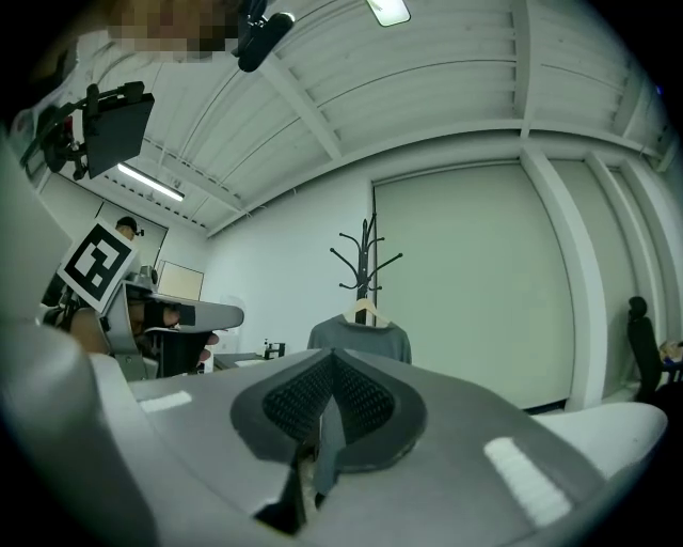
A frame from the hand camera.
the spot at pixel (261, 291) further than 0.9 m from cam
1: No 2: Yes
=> 2
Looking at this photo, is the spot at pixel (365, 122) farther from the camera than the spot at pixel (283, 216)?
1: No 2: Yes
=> 1
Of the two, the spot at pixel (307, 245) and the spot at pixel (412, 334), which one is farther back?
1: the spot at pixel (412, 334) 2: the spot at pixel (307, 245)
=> 2
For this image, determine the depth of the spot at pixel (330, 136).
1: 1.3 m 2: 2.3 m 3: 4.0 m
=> 1
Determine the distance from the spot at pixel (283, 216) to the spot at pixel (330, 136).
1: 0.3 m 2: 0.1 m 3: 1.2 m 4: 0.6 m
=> 3
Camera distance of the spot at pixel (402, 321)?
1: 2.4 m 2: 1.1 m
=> 2
